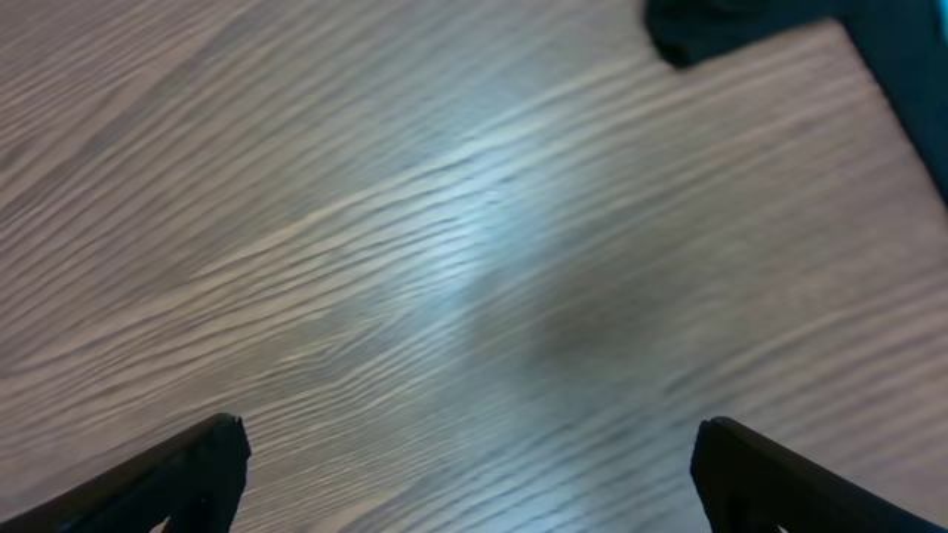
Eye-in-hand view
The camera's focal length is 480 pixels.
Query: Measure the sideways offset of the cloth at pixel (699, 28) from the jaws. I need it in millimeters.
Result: 113 mm to the right.
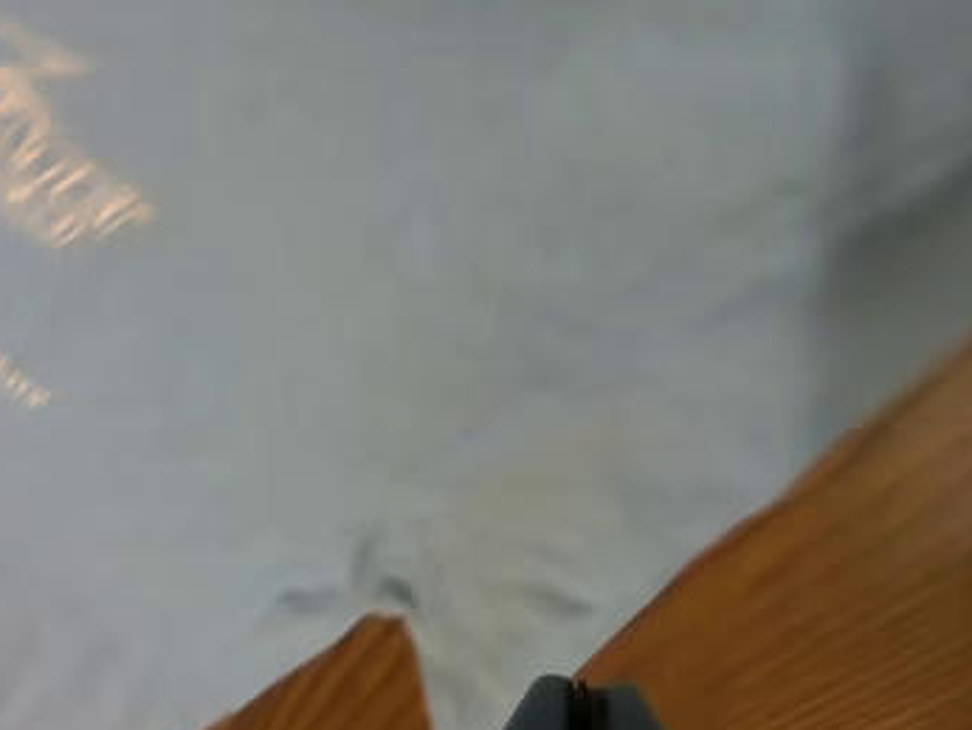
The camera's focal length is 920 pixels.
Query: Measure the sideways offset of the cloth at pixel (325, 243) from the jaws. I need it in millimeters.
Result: 55 mm to the left.
